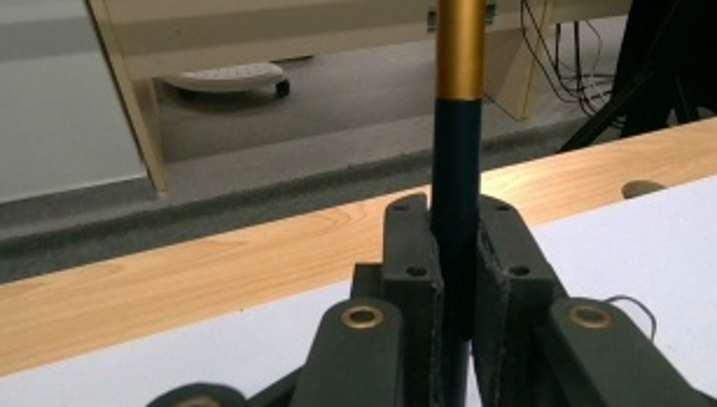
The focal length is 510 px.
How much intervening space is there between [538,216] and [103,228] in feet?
3.856

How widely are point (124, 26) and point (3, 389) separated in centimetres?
104.1

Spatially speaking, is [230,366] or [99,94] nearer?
[230,366]

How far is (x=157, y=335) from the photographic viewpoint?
0.297 meters

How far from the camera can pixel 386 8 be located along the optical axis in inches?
52.17

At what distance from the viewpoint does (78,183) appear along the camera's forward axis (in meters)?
1.296

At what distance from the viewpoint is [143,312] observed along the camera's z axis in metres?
0.335

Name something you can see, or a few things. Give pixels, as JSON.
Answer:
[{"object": "dark pen", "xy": [456, 178]}]

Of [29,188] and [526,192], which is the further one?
[29,188]

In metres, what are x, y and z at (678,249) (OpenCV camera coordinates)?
(0.223, 0.032, 0.336)

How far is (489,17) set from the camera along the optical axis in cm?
143.6

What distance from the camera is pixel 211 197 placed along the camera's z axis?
1.379 meters

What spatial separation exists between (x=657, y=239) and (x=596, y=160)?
132mm

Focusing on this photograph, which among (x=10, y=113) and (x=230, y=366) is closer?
(x=230, y=366)

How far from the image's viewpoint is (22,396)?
0.270 m

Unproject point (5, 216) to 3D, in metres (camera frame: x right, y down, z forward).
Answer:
(-0.876, 0.033, 1.324)

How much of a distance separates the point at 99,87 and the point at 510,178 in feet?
3.440

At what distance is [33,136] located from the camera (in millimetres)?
1184
